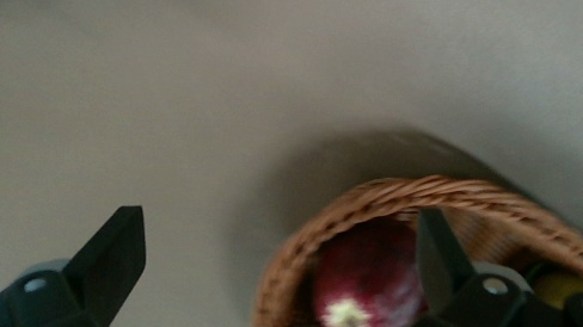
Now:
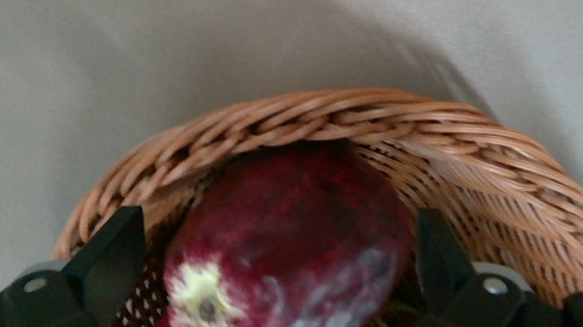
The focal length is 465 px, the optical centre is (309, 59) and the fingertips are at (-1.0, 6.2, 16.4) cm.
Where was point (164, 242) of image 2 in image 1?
[302, 294]
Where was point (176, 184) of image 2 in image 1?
[301, 265]
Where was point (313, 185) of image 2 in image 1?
[377, 243]
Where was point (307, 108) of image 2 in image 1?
[354, 206]
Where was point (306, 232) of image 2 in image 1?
[385, 268]
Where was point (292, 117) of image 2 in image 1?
[348, 213]
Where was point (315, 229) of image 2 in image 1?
[388, 265]
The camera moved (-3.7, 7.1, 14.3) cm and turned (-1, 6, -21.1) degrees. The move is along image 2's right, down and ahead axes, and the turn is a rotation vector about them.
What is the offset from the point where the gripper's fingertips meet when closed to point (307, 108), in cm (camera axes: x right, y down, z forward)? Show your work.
In image 1: (354, 206)
Lens distortion: small
Without the rotation = (354, 206) rotated by (1, -6, 21.1) degrees = (252, 195)
Shift in y = 195 − 108 = 87 px
Pixels from centre = 195 − 59 = 136 px
Depth = (focal length × move down − pixels from centre × move ahead) / shift = (465 × 7.1 − 136 × 14.3) / 87 = (3301.5 − 1944.8) / 87 = 1356.7 / 87 = 15.6 cm
Right of the camera = (x − centre x) × depth / focal length = (307 − 309) × 15.6 / 465 = -0.1 cm
Down from the camera = (y − centre y) × depth / focal length = (108 − 59) × 15.6 / 465 = 1.6 cm
Offset = (right, down, depth) − fingertips = (-0.1, 1.6, 15.6) − (-1.0, 6.2, 16.4) = (0.9, -4.6, -0.8) cm
Between the fingers? no
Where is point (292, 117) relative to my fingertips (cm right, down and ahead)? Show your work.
In image 1: (348, 213)
Lens distortion: small
Without the rotation = (348, 213) rotated by (1, -6, 21.1) degrees = (244, 199)
Shift in y = 199 − 117 = 82 px
Pixels from centre = 199 − 59 = 140 px
Depth = (focal length × move down − pixels from centre × move ahead) / shift = (465 × 7.1 − 140 × 14.3) / 82 = (3301.5 − 2002) / 82 = 1299.5 / 82 = 15.8 cm
Right of the camera = (x − centre x) × depth / focal length = (292 − 309) × 15.8 / 465 = -0.6 cm
Down from the camera = (y − centre y) × depth / focal length = (117 − 59) × 15.8 / 465 = 2.0 cm
Offset = (right, down, depth) − fingertips = (-0.6, 2.0, 15.8) − (-1.0, 6.2, 16.4) = (0.4, -4.2, -0.6) cm
Between the fingers? no
